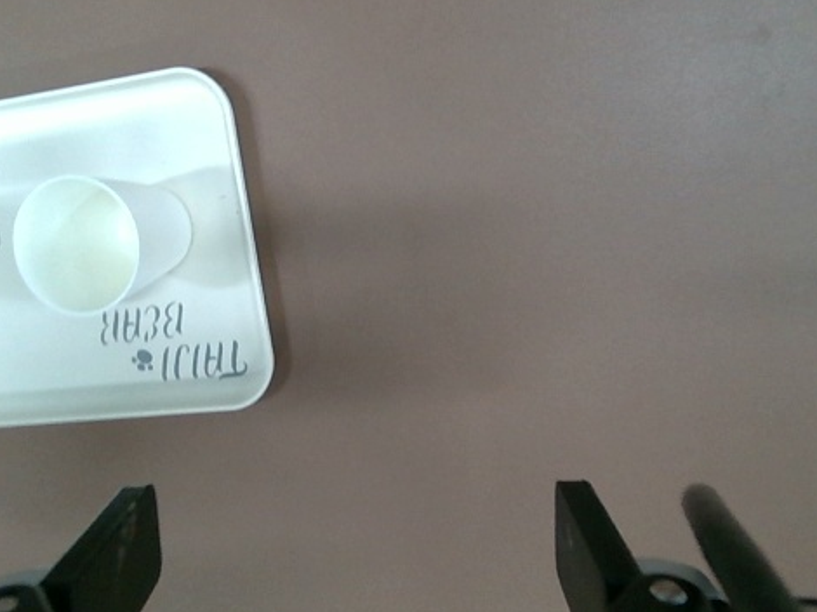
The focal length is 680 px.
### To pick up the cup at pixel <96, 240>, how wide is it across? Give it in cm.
Approx. 9.7 centimetres.

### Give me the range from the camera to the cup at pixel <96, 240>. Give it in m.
Approx. 0.425 metres.

